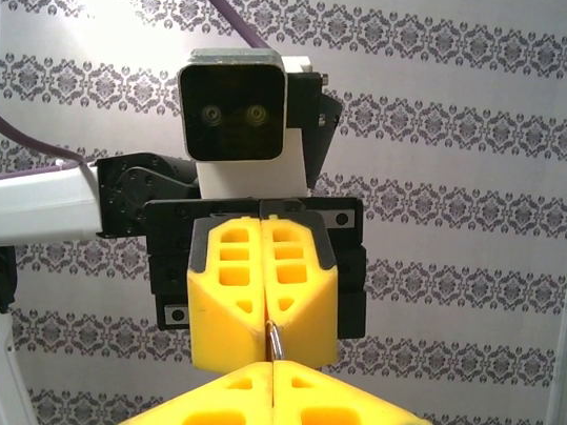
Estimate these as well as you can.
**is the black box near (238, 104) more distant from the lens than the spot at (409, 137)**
No.

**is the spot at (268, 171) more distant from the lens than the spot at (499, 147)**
No.

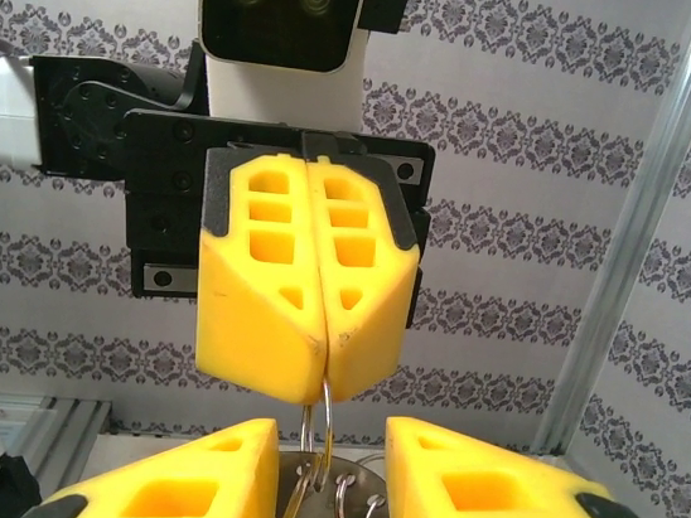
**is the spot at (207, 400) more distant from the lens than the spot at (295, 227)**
Yes.

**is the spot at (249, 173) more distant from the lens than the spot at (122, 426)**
No.

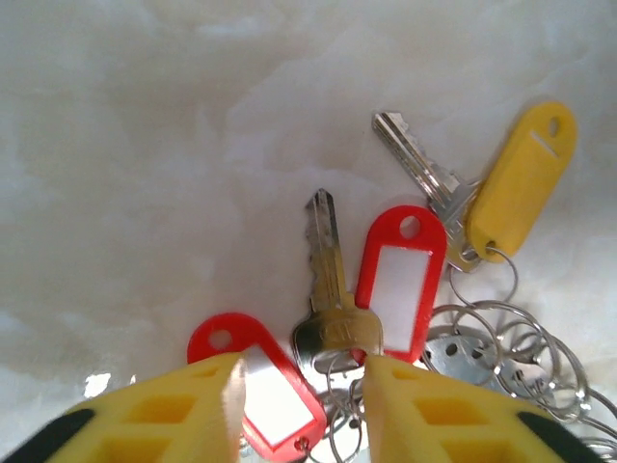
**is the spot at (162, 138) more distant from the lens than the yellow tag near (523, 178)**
No.

